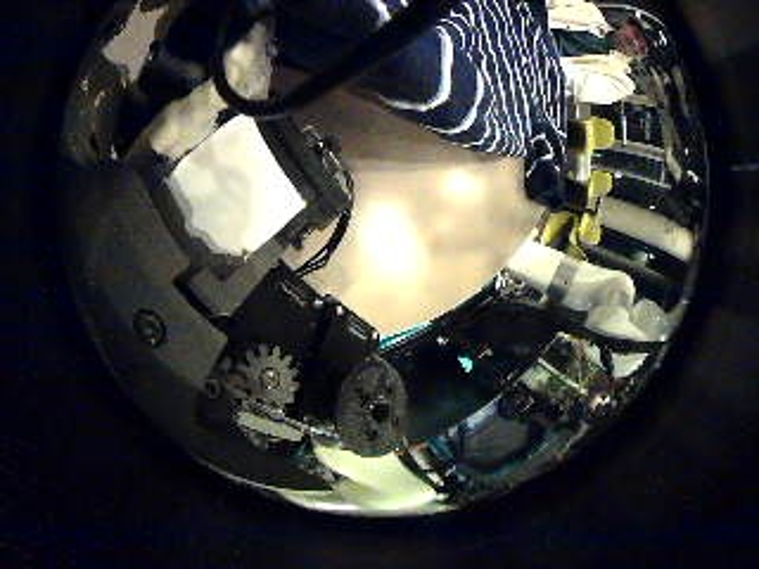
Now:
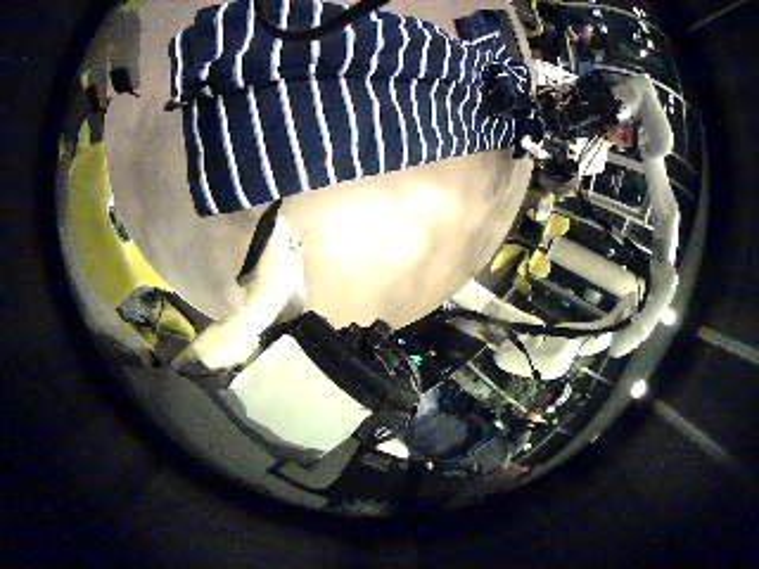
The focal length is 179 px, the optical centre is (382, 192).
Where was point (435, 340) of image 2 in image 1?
[491, 338]
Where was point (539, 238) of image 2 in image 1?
[585, 200]
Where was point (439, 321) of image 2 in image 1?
[493, 305]
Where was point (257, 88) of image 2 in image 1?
moved
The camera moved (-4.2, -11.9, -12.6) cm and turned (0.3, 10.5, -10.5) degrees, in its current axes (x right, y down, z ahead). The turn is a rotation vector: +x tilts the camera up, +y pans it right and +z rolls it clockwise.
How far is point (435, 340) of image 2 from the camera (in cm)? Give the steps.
Same point in image 1: (491, 338)
Lens distortion: too large to triangulate
Depth ≈ 44.5 cm
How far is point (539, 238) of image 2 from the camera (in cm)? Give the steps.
Same point in image 1: (585, 200)
Lens distortion: too large to triangulate
Depth ≈ 231.3 cm
